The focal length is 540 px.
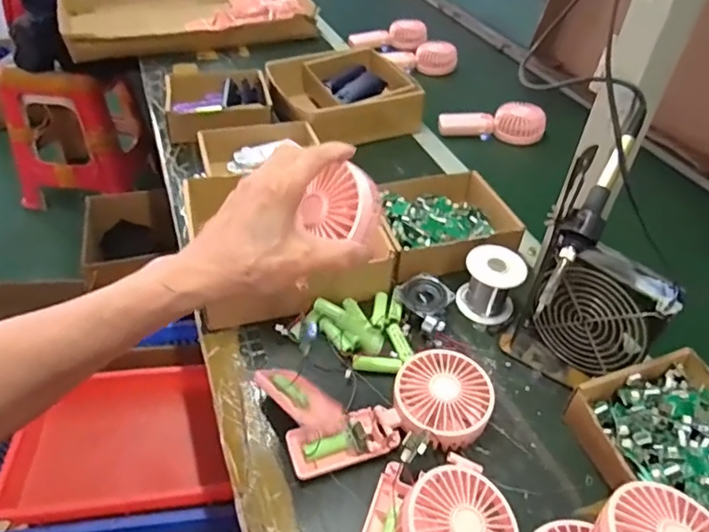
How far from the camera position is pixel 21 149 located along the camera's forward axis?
158.1 centimetres

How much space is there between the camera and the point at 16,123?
154.0 cm

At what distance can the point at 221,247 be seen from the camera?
0.348 metres

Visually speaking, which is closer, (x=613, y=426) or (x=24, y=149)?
(x=613, y=426)

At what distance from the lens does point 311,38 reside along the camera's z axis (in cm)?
117.0

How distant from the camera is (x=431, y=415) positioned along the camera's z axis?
0.460m

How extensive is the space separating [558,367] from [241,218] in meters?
0.366

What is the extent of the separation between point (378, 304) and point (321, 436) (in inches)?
6.96

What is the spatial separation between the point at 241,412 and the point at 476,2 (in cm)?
204.2

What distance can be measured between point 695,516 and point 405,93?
2.217 ft

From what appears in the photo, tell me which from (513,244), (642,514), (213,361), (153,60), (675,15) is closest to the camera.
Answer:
(642,514)

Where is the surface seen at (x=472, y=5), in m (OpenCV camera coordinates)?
(0.465, -1.018, 2.091)

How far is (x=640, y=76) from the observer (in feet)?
1.509

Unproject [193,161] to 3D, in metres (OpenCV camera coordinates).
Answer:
(-0.236, -0.154, 0.799)

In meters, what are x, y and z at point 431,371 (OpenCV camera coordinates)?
(0.072, 0.097, 0.492)

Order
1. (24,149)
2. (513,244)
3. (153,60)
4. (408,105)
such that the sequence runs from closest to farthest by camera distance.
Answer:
(513,244)
(408,105)
(153,60)
(24,149)

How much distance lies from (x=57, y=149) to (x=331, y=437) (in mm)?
1718

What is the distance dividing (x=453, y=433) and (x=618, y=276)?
0.683ft

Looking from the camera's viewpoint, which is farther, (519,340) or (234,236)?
(519,340)

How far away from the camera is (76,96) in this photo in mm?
1539

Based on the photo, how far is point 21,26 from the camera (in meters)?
1.458

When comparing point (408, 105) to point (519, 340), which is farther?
point (408, 105)

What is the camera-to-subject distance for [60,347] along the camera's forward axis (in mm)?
301
